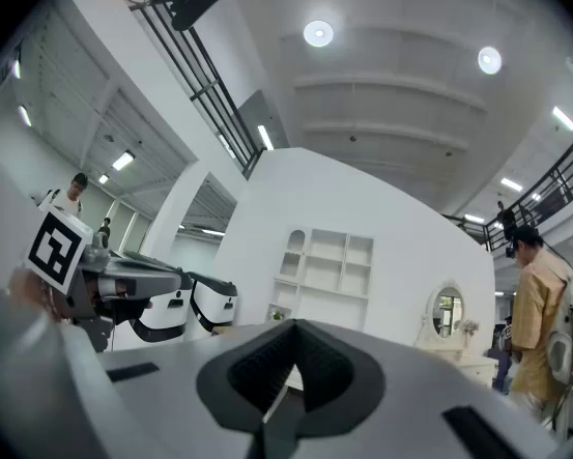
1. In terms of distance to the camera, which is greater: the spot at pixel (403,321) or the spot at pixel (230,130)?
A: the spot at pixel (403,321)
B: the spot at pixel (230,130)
B
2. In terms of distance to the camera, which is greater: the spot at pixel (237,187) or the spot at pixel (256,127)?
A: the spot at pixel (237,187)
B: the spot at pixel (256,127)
B
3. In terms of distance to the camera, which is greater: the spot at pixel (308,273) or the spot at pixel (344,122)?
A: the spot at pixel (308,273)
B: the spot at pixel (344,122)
B
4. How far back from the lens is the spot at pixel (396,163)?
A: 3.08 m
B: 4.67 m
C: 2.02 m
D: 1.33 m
B
